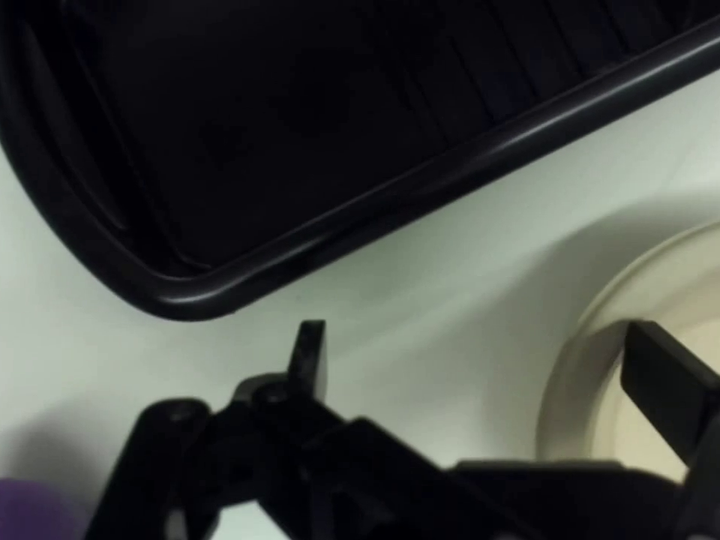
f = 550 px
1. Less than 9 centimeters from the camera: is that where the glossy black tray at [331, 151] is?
No.
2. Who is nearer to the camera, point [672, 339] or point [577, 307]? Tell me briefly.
Point [672, 339] is closer to the camera.
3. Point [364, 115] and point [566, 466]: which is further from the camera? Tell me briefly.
Point [364, 115] is deeper.
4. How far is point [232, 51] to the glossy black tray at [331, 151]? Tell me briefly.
They're about 5.1 centimeters apart.
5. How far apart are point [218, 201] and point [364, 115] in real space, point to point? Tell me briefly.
That's roughly 6.1 centimeters.
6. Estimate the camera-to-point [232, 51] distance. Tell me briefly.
Point [232, 51] sits about 20.0 centimeters away.
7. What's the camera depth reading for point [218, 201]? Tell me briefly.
Estimated at 20.1 centimeters.
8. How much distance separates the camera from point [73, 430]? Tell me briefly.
Depth: 20.5 centimeters.
